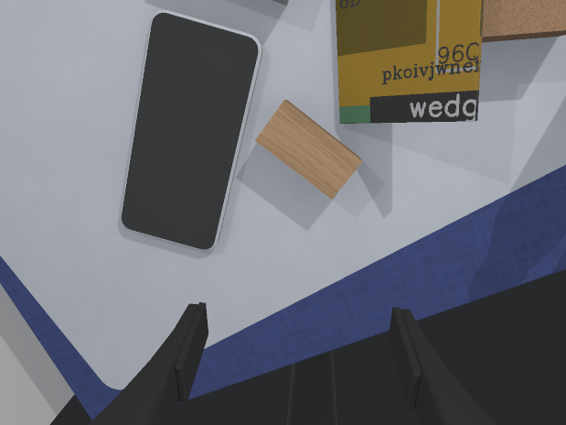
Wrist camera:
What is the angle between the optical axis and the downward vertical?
Approximately 16°.
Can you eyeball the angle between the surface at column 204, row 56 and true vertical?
Approximately 90°.
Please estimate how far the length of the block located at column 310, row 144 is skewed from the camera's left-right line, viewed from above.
Approximately 37°.
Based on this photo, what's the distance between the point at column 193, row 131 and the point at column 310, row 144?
Approximately 3 in.
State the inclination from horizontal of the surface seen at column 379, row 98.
Approximately 37°.
